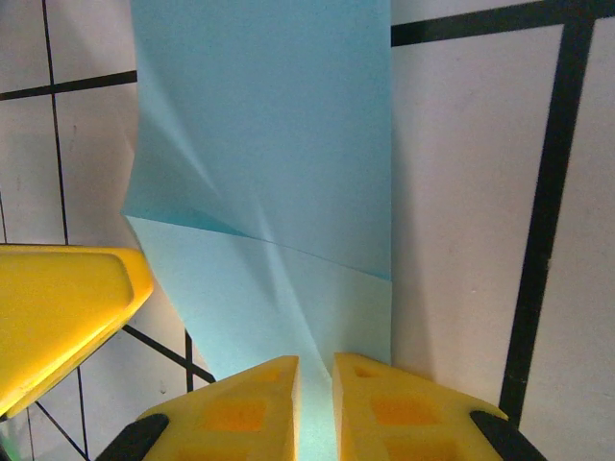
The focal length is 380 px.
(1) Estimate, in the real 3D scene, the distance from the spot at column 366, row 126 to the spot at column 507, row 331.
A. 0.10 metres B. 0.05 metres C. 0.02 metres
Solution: B. 0.05 metres
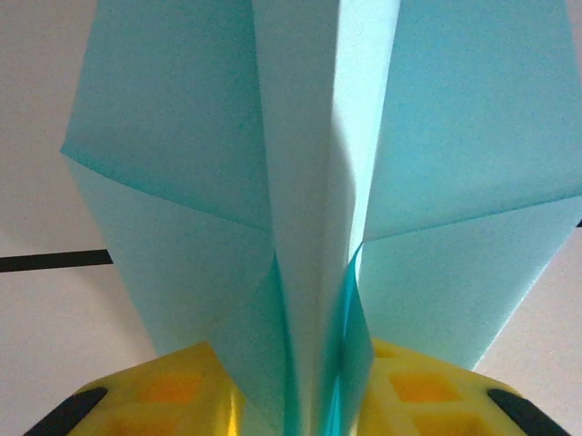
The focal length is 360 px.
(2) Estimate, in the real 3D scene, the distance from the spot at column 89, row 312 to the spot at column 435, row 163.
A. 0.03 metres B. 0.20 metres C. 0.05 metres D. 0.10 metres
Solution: D. 0.10 metres
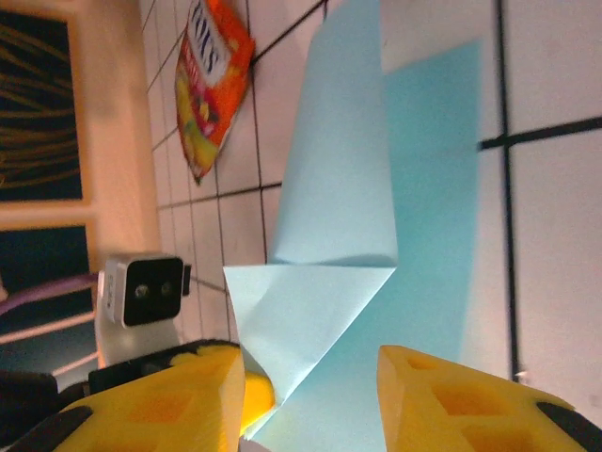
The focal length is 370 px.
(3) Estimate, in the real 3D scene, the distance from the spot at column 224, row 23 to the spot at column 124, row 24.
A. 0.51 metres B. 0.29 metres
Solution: A. 0.51 metres
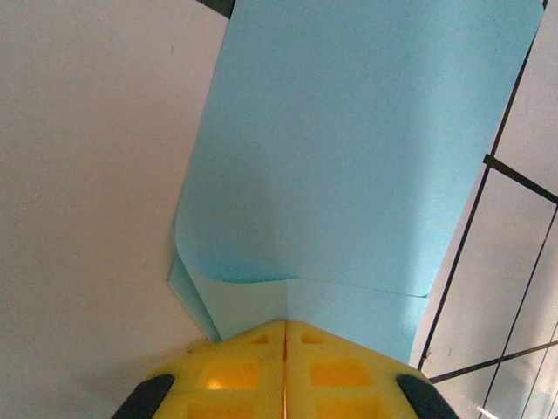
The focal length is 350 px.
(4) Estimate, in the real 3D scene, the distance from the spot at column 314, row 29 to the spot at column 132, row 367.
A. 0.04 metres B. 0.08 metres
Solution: B. 0.08 metres
